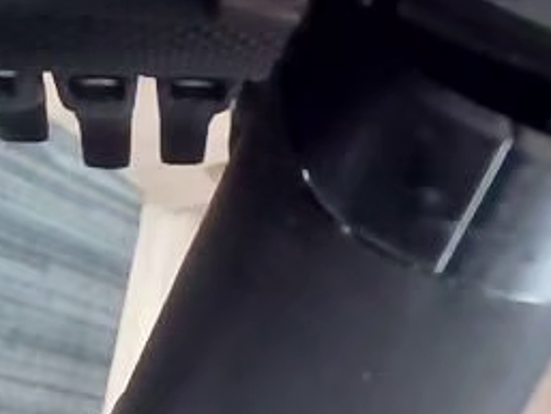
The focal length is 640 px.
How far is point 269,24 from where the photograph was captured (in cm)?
6.7

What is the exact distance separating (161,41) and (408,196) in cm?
3.8

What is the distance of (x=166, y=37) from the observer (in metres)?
0.07

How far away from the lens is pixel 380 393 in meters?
0.05

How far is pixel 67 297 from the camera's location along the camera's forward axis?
0.57 metres

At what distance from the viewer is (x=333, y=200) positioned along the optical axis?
0.05 meters

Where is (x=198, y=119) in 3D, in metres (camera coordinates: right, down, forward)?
(-0.015, -0.017, 0.125)

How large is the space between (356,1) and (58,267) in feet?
1.85

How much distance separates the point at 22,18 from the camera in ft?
0.22

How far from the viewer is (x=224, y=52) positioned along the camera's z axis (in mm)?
76

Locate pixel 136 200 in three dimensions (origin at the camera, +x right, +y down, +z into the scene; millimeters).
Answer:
(-147, -6, 654)

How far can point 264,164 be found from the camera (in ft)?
0.17

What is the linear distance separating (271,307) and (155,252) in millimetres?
587

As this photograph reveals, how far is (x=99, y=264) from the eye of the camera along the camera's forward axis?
1.987ft

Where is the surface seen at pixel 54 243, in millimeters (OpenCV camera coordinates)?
(-206, 34, 572)
